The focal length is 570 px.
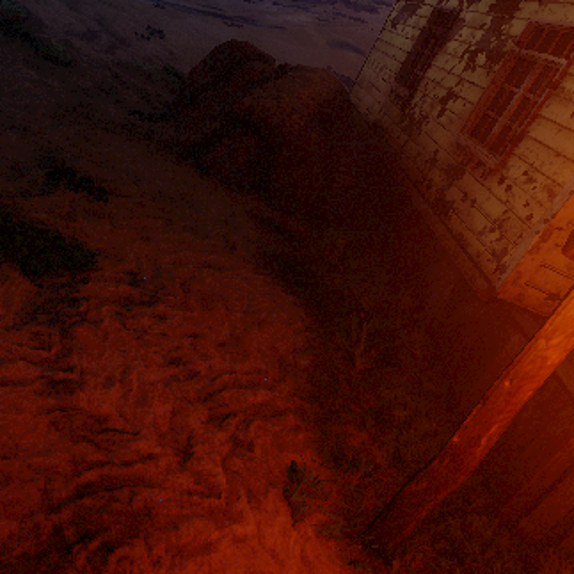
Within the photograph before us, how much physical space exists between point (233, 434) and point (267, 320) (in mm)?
1634

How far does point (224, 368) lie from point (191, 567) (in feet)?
5.55

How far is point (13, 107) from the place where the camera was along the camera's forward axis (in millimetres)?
6646

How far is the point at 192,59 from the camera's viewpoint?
49.4 ft

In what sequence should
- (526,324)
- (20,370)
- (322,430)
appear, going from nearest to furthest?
1. (20,370)
2. (322,430)
3. (526,324)

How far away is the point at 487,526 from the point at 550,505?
466 millimetres

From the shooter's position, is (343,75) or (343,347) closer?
(343,347)

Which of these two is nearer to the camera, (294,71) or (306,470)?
(306,470)

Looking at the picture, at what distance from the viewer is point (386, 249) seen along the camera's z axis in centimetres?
846

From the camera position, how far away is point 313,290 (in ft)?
20.2

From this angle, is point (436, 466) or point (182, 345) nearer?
point (436, 466)

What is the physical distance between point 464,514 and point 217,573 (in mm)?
2069

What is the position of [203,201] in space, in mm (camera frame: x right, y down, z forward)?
(-1045, -1041, 6880)

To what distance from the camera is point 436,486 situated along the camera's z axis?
3121mm

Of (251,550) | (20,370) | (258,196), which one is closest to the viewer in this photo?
(251,550)

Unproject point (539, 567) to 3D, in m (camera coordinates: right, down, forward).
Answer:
(1.57, 1.77, 3.71)

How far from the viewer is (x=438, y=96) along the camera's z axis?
8632mm

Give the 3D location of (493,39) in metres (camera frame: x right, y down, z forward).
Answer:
(2.64, -3.21, 7.65)

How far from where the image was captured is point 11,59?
8.16 meters

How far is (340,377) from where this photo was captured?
4.89m

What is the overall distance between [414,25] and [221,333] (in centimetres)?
897

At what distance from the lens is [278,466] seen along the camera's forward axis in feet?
12.0

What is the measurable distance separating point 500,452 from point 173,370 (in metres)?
2.61
